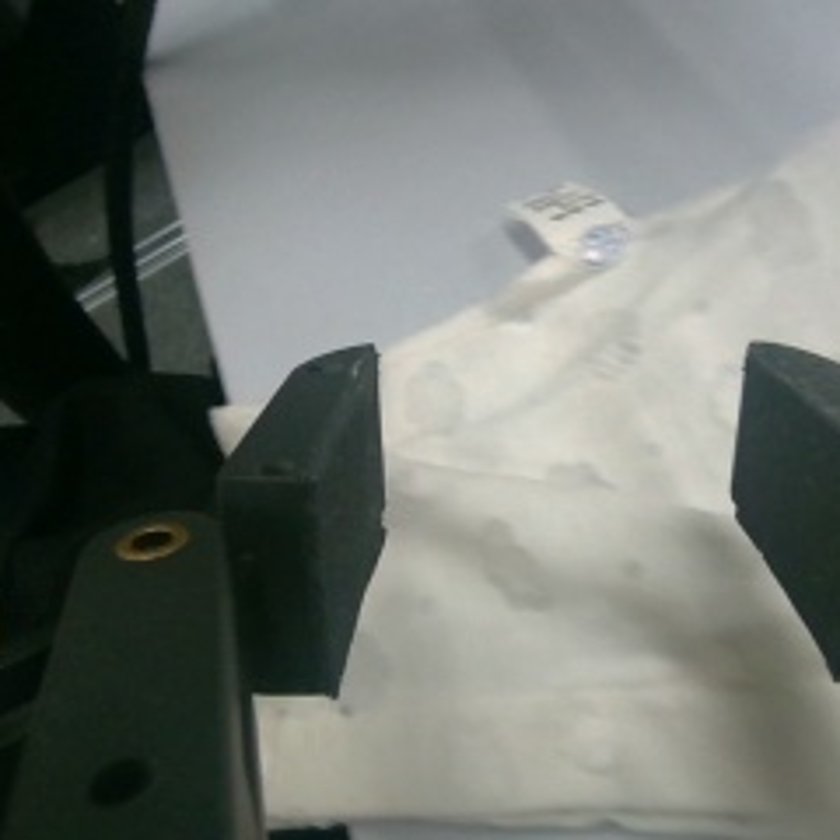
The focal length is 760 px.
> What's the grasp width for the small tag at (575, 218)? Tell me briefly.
1.9 cm wide.
